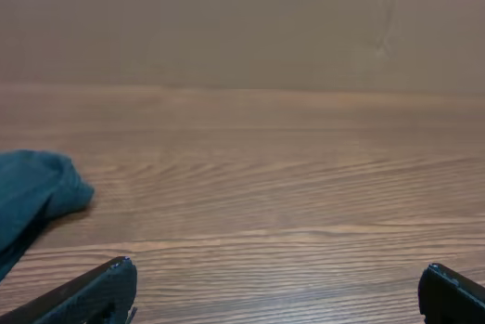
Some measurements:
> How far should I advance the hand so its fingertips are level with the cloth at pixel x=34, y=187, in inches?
6.7 in
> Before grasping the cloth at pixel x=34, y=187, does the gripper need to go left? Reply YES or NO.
YES
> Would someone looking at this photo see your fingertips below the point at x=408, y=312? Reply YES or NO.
NO
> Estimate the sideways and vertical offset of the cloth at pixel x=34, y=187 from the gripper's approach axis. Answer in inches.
9.0 in to the left, 2.6 in down
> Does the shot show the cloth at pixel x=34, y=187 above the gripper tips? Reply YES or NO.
YES
